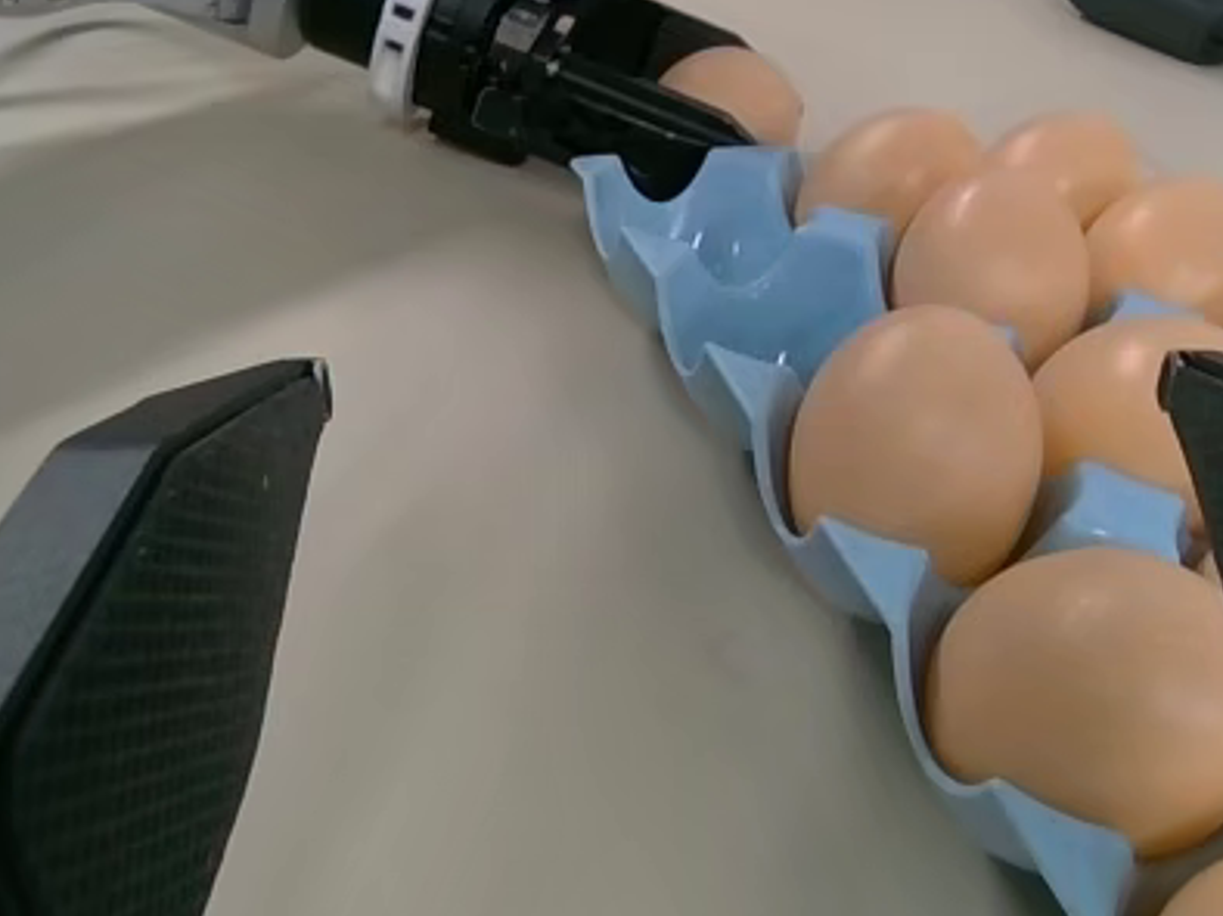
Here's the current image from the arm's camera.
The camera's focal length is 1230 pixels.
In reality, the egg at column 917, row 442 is 41 mm wide.
